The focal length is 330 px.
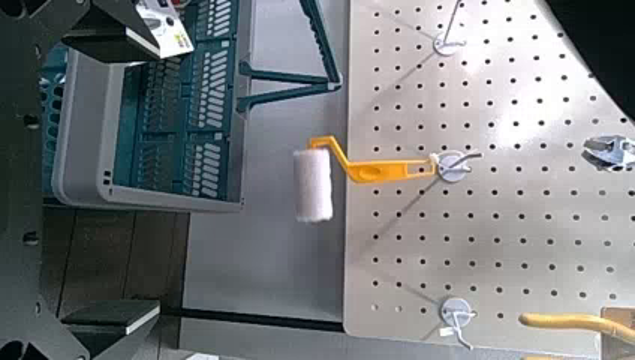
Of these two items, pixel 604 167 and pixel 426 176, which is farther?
pixel 426 176

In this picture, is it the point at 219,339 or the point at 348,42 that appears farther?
the point at 348,42

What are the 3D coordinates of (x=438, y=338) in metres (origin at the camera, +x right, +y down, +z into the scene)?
(0.143, 0.187, 0.386)

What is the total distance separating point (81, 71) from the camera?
192 millimetres

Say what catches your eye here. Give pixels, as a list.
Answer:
- hook (451,165)

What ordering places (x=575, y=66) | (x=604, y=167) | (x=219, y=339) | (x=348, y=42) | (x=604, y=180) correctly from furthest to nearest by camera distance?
(x=348, y=42) > (x=219, y=339) > (x=575, y=66) > (x=604, y=180) > (x=604, y=167)

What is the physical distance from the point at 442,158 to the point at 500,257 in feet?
0.450

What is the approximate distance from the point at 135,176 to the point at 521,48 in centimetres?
52.0

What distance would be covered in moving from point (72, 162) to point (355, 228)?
31.4 cm

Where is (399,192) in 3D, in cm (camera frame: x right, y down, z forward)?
(10.5, 1.4, 42.3)

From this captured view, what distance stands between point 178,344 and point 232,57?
1.376 feet

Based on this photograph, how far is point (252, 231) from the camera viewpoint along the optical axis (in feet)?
1.628

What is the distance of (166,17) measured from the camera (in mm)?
378

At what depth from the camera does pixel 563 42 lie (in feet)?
1.336

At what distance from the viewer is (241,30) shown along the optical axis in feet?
1.290

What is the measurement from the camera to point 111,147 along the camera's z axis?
189 mm

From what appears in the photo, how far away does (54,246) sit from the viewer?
1.019 ft

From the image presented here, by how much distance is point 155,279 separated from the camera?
0.449m
